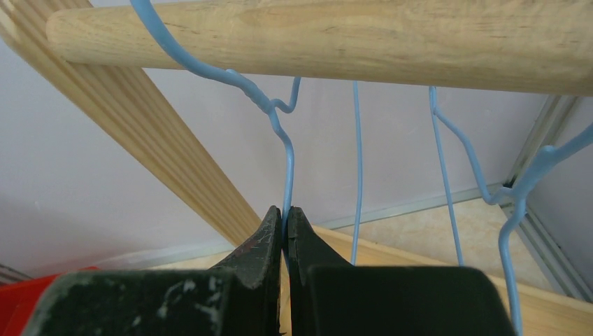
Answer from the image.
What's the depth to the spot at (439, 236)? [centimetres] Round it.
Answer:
61 centimeters.
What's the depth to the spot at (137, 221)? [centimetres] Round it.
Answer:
65 centimeters.
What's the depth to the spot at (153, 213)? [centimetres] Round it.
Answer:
63 centimeters.
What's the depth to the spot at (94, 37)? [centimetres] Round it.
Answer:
15 centimeters.
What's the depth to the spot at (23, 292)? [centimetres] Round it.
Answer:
69 centimeters.
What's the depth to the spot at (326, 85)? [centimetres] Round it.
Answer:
45 centimeters.
